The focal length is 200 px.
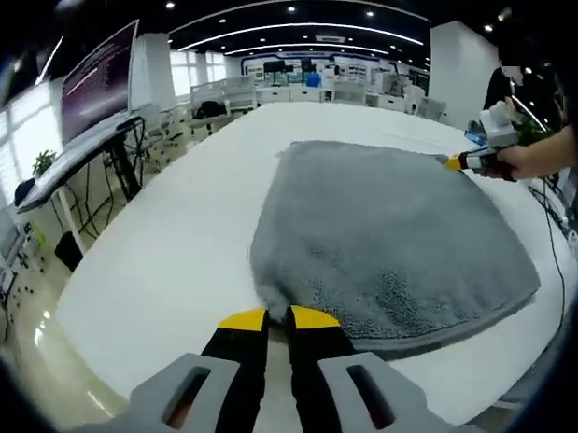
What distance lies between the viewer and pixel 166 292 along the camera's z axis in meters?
0.136

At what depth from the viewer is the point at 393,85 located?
99.88 inches

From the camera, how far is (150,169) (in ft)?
7.689

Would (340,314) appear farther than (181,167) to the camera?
No

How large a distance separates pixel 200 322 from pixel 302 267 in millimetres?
88

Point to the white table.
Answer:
(172, 244)

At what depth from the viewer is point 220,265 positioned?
0.160 meters

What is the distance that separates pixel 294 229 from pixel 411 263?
109 mm

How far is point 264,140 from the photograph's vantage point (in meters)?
0.407

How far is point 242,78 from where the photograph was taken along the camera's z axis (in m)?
2.224

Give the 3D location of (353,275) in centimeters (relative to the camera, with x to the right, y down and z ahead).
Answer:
(4.8, 4.4, 13.8)

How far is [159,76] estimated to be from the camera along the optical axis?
2588 mm

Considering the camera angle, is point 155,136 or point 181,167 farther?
point 155,136

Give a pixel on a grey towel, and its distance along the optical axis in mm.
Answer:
[391, 230], 173 mm

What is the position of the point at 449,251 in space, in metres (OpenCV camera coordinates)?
(0.159, 0.034, 0.146)

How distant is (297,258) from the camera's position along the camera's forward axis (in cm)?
15.3

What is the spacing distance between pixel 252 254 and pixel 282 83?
611.6cm

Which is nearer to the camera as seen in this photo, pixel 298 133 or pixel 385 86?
pixel 298 133

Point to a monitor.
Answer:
(96, 76)

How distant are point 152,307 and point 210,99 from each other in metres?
2.862
